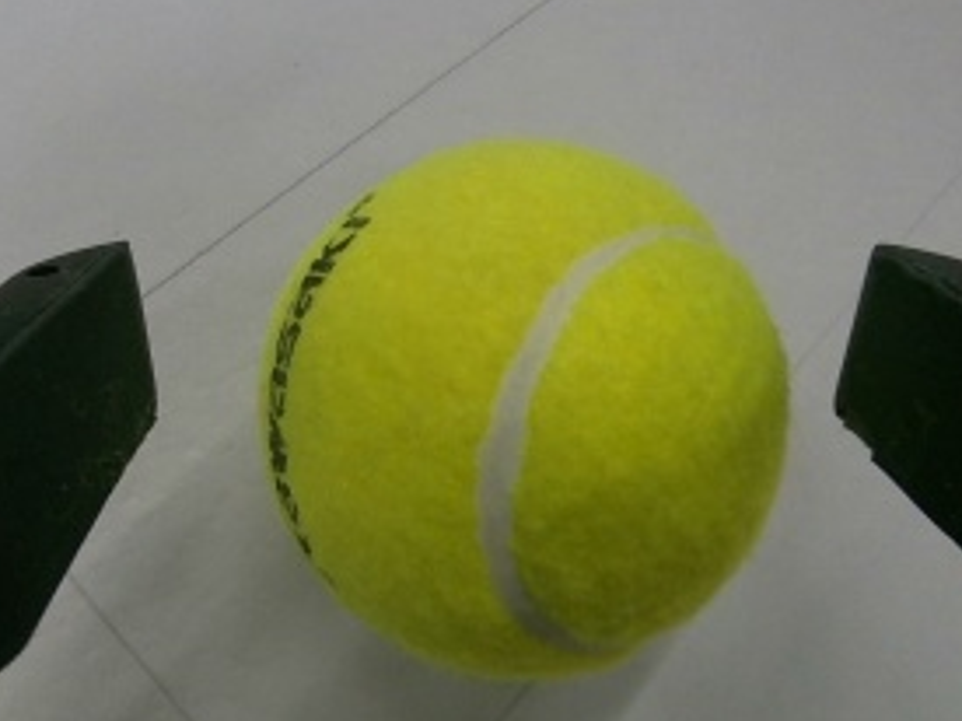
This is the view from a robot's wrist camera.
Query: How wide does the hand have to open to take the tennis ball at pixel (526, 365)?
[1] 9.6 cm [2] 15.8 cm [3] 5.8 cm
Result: 3
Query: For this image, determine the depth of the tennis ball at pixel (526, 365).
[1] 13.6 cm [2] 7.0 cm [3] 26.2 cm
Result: 2
